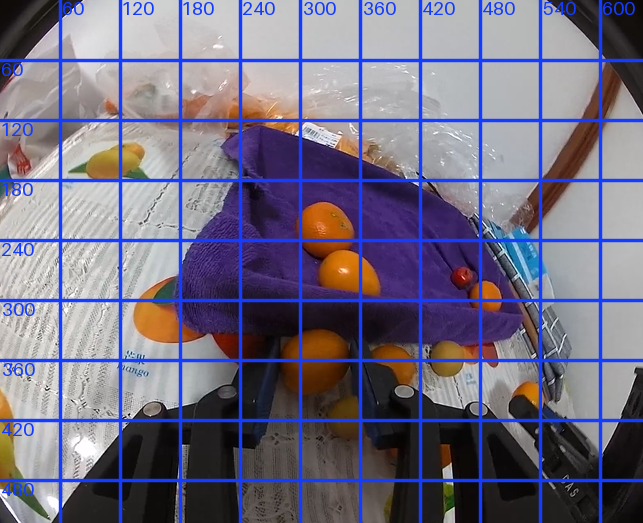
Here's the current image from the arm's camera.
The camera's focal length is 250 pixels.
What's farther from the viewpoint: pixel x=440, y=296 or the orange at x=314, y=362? pixel x=440, y=296
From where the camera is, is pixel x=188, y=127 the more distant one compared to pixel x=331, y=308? Yes.
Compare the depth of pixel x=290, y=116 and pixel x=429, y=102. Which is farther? pixel x=429, y=102
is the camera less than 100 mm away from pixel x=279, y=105 No.
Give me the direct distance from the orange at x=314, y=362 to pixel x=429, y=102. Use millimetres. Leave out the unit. 487
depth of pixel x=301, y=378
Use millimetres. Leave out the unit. 101
